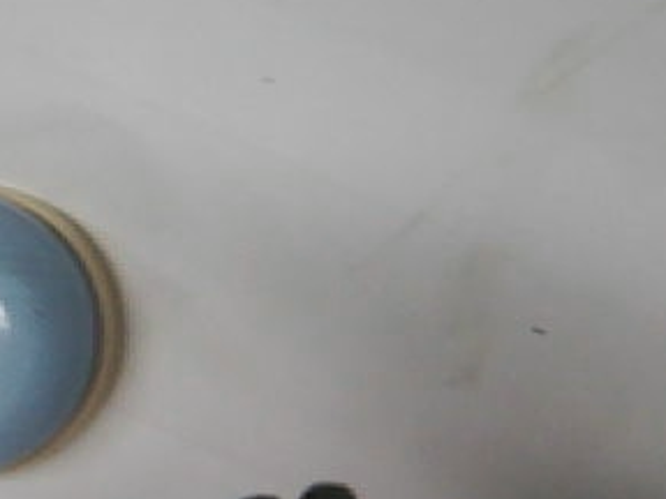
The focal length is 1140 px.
the spot at column 514, row 313 depth from viewpoint - 10.0 inches
depth at the spot at column 105, row 354 - 9.5 inches
point-to-point distance the spot at column 132, row 349–the spot at column 514, row 313 - 3.4 inches
